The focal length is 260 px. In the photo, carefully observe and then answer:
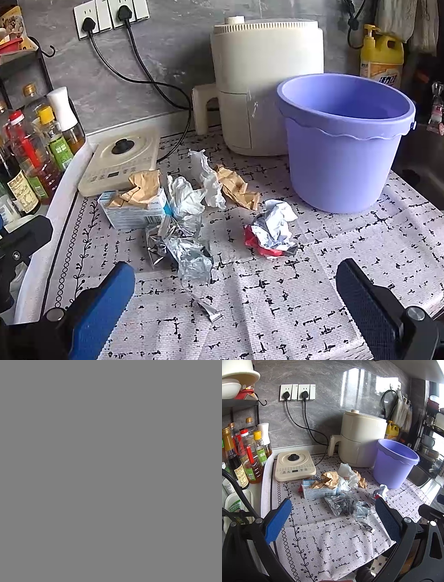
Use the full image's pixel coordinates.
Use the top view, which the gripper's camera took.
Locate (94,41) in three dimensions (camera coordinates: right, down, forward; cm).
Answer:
(-30.8, -33.4, 49.1)

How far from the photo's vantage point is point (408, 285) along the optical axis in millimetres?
235

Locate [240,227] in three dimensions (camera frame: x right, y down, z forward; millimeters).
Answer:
(27, 69, 364)

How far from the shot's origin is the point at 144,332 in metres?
0.251

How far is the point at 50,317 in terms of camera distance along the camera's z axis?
0.215ft

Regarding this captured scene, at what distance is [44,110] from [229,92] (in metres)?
0.409

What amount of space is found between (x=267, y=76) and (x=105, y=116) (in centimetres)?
44.3

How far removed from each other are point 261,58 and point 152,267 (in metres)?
0.354

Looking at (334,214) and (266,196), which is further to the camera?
(266,196)

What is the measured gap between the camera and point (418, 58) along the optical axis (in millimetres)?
549

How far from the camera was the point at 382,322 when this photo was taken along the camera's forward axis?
2.54 inches

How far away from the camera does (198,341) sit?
0.778 feet

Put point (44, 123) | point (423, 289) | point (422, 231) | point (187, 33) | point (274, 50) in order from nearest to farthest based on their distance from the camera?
point (423, 289) → point (422, 231) → point (274, 50) → point (44, 123) → point (187, 33)

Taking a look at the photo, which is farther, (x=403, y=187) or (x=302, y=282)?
(x=403, y=187)

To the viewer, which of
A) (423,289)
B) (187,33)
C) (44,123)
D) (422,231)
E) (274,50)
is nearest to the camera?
(423,289)

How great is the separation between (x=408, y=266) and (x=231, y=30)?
0.435 m

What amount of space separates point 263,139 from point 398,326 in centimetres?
42.3

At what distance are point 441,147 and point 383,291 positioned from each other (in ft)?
2.367

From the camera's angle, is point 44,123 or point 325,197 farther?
point 44,123

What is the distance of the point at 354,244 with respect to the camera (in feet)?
0.997

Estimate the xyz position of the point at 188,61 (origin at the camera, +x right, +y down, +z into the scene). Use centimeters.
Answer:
(-8.4, -28.7, 56.9)

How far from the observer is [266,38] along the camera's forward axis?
1.153 feet

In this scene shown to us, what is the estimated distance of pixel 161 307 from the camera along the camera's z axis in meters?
0.277
